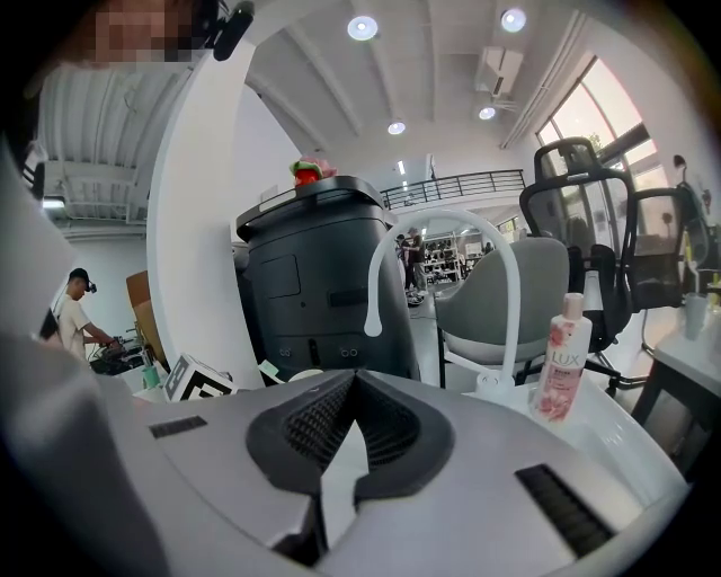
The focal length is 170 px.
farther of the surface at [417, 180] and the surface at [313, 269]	surface at [417, 180]
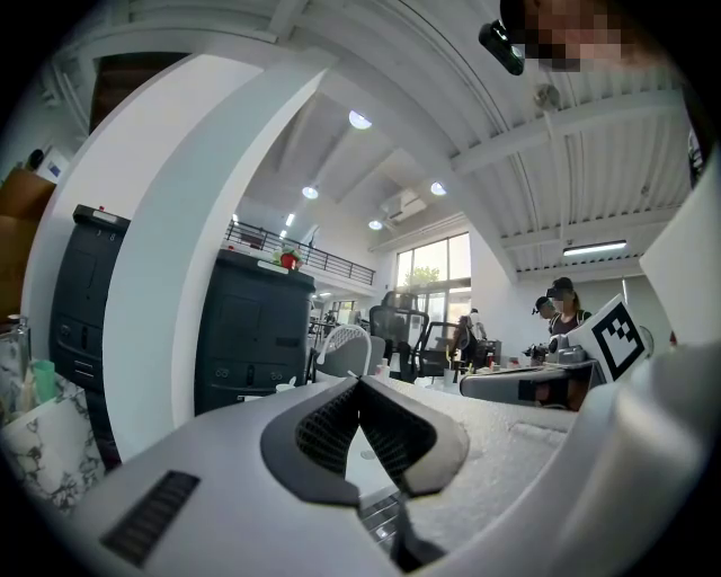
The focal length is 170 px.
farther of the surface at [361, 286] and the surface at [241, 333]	surface at [361, 286]
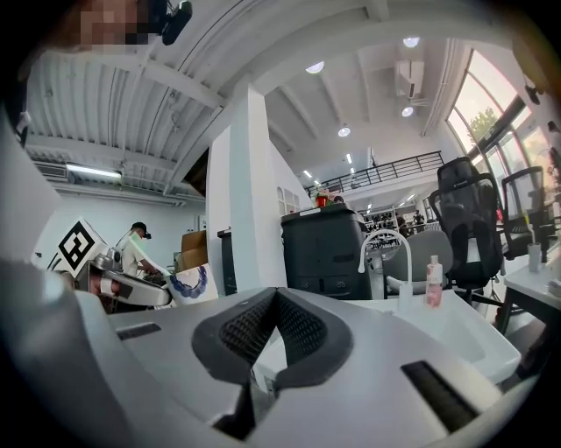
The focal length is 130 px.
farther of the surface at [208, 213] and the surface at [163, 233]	surface at [163, 233]
